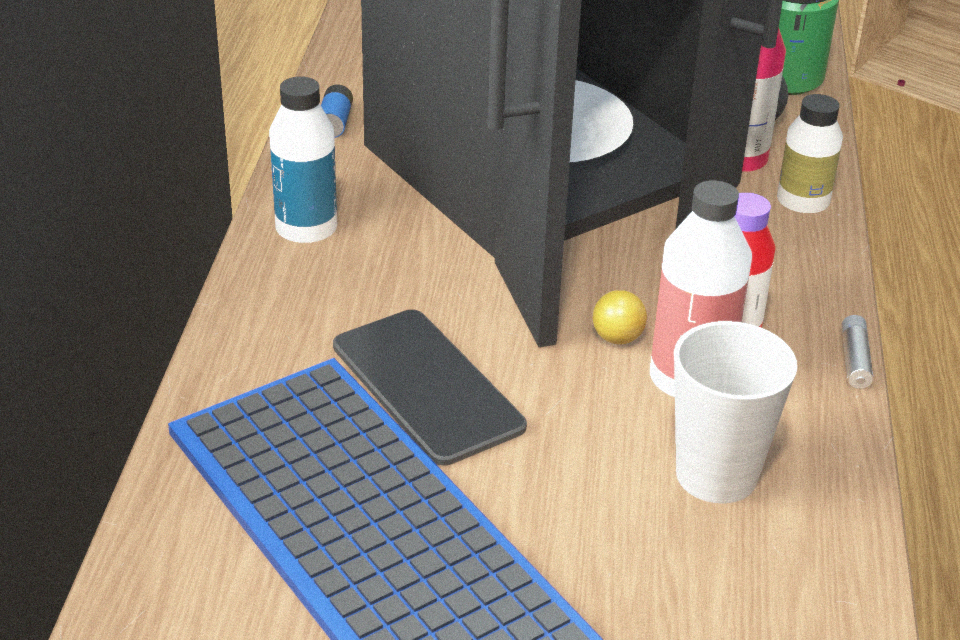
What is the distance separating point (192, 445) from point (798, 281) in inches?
19.37

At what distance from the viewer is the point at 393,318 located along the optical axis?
1178 millimetres

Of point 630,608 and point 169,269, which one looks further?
point 169,269

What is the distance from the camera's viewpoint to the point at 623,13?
4.541ft

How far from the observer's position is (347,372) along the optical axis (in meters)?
1.120

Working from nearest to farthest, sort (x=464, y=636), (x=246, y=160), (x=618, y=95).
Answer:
(x=464, y=636) → (x=618, y=95) → (x=246, y=160)

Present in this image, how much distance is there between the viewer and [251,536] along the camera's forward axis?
1.004 m

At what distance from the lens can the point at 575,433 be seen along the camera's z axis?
43.12 inches

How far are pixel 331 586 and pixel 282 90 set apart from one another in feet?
1.376

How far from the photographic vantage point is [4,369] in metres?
1.306

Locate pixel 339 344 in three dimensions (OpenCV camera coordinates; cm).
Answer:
(-10.2, 1.8, 115.2)

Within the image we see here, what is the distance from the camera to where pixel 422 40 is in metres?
1.237

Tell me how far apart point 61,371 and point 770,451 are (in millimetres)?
683

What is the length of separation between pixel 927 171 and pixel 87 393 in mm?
1561

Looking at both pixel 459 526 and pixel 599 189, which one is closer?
pixel 459 526

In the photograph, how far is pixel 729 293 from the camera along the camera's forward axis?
1072 mm

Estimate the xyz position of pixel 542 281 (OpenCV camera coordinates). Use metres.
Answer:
(0.044, -0.027, 1.128)
